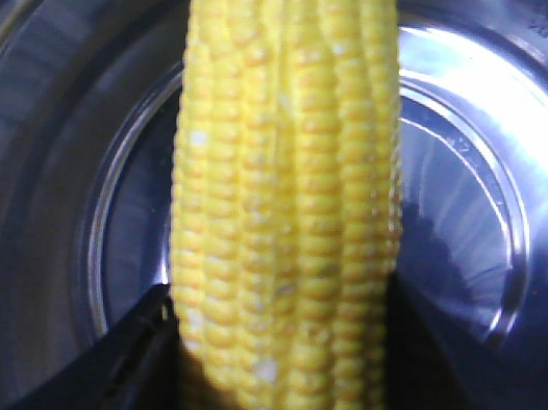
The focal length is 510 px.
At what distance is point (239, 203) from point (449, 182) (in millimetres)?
120

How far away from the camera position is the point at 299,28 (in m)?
0.087

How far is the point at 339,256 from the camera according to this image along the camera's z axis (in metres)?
0.089

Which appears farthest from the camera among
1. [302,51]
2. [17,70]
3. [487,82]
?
[487,82]

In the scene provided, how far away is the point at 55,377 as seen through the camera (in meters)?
0.075

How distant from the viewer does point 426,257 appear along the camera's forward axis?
0.595 feet

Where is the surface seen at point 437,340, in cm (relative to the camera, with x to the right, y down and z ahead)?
(2.5, 2.1, 8.1)

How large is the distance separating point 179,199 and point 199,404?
36mm

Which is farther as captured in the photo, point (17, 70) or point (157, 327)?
point (17, 70)

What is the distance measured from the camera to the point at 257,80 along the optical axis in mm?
87

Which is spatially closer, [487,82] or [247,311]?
[247,311]

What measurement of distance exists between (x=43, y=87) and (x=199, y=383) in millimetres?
114

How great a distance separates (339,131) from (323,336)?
0.035 m

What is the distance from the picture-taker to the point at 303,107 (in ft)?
0.284

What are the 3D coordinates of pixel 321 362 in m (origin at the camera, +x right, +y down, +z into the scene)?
(0.008, 0.026, 0.088)

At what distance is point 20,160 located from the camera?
162 millimetres

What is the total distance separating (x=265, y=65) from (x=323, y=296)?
0.041m

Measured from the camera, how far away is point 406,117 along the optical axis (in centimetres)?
18.8

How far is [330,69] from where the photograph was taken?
0.088 m

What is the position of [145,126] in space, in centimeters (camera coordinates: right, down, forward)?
(-4.8, -3.0, 19.1)

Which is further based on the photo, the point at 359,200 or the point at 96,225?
the point at 96,225

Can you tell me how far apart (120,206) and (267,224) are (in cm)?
12.0

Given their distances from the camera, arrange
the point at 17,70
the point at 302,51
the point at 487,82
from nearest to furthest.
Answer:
the point at 302,51, the point at 17,70, the point at 487,82
